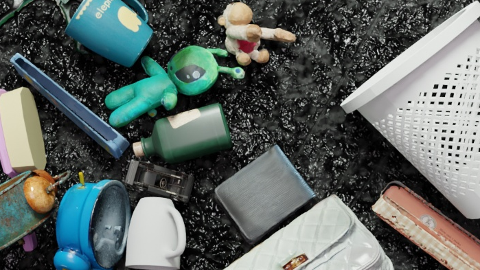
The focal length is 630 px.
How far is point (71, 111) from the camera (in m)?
0.87
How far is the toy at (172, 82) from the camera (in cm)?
87.0
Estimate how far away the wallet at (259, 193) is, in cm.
84.5
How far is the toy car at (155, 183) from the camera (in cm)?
85.8
